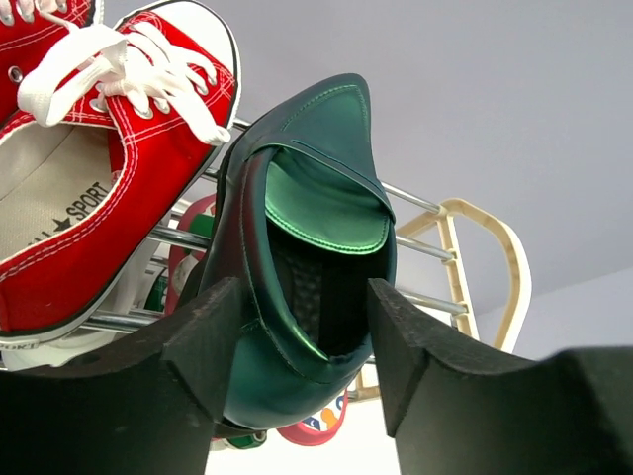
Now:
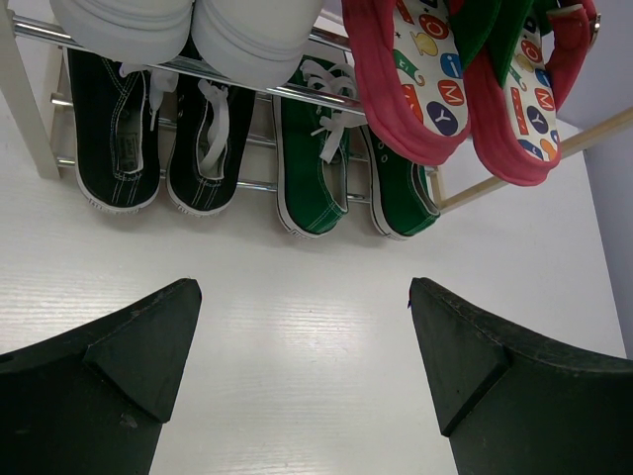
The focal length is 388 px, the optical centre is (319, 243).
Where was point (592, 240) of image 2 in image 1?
hidden
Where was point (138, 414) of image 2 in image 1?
on the gripper
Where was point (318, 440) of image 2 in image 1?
out of view
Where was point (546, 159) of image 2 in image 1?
[323, 429]
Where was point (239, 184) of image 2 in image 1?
hidden
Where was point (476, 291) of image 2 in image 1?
out of view
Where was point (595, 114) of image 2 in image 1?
hidden
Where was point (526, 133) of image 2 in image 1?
hidden
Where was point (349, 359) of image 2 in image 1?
out of view
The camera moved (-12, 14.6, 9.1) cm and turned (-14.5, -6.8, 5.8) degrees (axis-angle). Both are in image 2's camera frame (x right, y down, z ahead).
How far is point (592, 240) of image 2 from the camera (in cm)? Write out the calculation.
Same point in image 1: hidden, so can't triangulate
Estimated depth: about 72.1 cm
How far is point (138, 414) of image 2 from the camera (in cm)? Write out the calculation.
Same point in image 1: it moves with the camera, so can't triangulate
Estimated depth: about 10.1 cm
